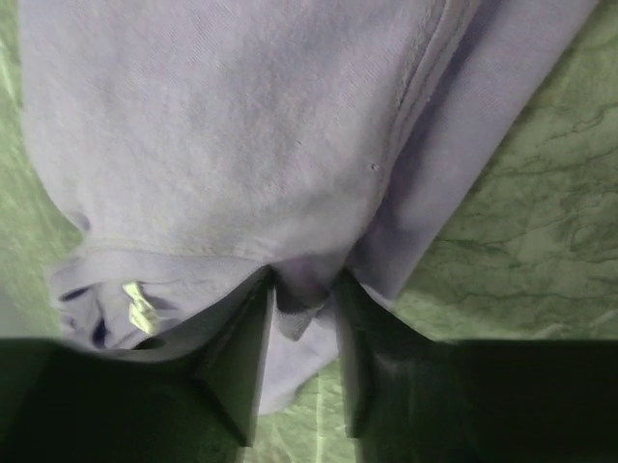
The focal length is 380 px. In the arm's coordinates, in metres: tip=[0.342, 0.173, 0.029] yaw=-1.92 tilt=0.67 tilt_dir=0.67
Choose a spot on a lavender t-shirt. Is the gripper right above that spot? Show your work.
Lavender t-shirt: pixel (222, 125)
Spot straight below the gripper: (303, 276)
Error right in the image ≈ -0.008 m
Error up in the image ≈ 0.063 m
Image right, in the arm's axes = (cos(yaw), sin(yaw)) = (cos(-1.92), sin(-1.92)) = (-0.342, -0.940)
Image up, in the arm's axes = (-sin(yaw), cos(yaw)) = (0.940, -0.342)
Move = error right × image right + error up × image up = -0.008 × (-0.342, -0.940) + 0.063 × (0.940, -0.342) = (0.062, -0.014) m
New position = tip + move = (0.342, 0.173) + (0.062, -0.014) = (0.404, 0.159) m
Distance to move = √(0.062² + (-0.014)²) = 0.064 m
Lined up (within 0.02 m)? 0.064 ≥ 0.02, so no
